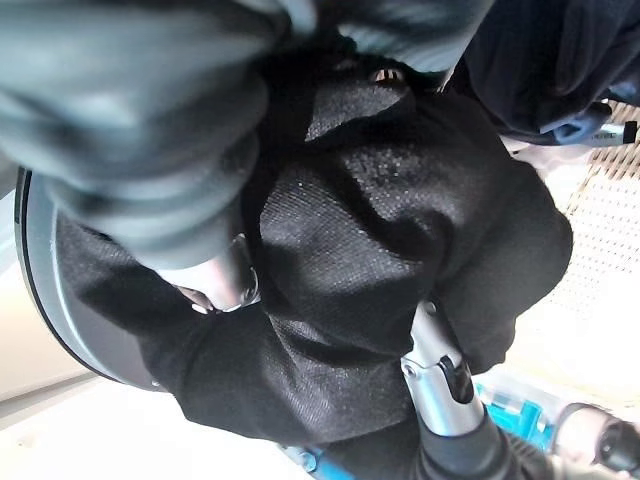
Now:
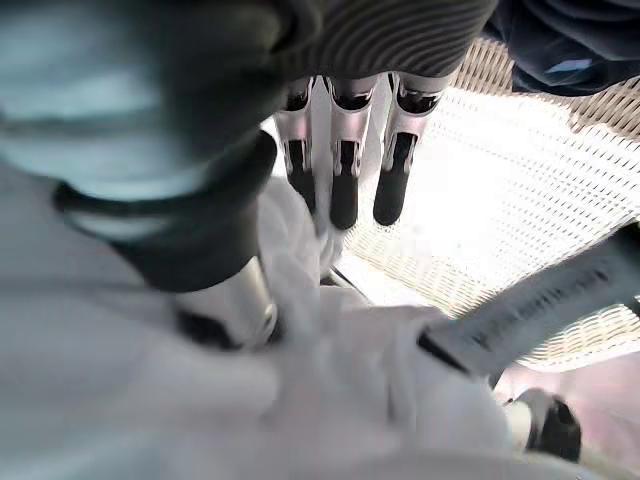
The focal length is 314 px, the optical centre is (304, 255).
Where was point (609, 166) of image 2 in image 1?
[632, 198]
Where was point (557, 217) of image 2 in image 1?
[595, 252]
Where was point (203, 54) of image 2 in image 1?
on the gripper
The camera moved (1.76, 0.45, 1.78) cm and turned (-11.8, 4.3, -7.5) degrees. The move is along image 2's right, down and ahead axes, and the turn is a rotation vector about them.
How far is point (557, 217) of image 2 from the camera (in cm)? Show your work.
Match in image 1: (595, 252)
Lens distortion: small
Without the rotation = (595, 252) rotated by (11.8, -4.3, 7.5) degrees = (559, 224)
Parallax in y = 224 - 217 = 7 px, too small to triangulate
Estimated depth ≈ 33.0 cm
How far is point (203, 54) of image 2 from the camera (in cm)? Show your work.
Match in image 1: it moves with the camera, so can't triangulate
Estimated depth ≈ 4.6 cm
